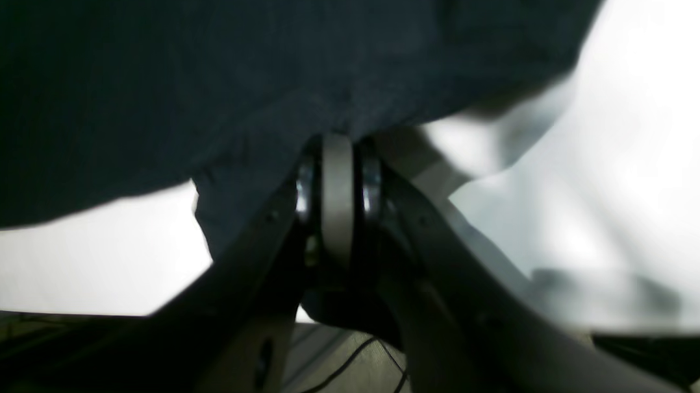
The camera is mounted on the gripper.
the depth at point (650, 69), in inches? 5 inches
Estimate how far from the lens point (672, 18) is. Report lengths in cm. 12 centimetres
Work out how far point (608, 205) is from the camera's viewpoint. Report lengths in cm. 13 centimetres
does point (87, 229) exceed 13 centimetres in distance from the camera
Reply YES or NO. YES
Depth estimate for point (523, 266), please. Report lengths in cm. 15 centimetres
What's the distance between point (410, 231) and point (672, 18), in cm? 12 centimetres
